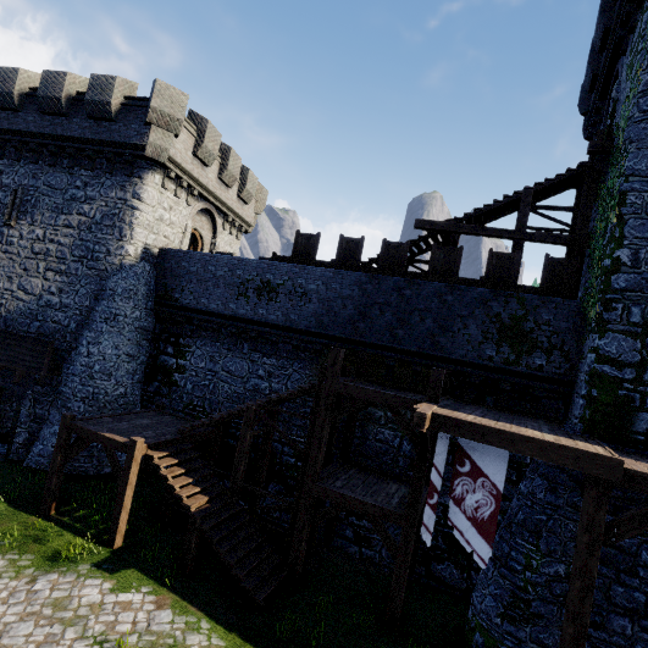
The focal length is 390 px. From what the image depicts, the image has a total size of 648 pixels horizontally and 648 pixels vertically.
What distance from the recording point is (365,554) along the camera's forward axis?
14.3 metres

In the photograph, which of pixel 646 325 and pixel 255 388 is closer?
pixel 646 325

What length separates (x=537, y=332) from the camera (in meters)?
12.5

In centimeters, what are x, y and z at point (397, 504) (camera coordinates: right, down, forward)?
(216, 526, 1132)

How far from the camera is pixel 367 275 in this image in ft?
48.8

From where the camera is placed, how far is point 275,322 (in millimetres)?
16055

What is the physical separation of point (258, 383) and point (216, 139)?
12.6 meters

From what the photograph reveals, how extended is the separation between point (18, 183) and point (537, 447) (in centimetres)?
2347

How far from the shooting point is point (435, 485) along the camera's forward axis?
8.75 metres

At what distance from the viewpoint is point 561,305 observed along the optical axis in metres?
12.3

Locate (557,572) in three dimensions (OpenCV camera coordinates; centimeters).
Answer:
(544, 578, 889)

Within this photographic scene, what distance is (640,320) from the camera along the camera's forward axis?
9.71 meters

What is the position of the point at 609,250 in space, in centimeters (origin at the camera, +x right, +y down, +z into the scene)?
(785, -201, 1039)

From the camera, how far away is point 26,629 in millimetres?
8581

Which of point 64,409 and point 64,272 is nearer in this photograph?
point 64,409

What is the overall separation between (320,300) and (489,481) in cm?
907

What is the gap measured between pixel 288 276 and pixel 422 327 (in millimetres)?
5860

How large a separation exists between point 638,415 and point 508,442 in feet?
14.0

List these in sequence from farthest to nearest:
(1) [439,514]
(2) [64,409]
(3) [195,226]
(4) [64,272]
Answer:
(3) [195,226], (4) [64,272], (2) [64,409], (1) [439,514]

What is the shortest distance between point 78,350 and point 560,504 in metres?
18.1

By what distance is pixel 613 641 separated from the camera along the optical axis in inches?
331

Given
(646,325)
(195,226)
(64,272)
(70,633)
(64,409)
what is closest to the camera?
(70,633)

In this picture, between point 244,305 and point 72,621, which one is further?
point 244,305
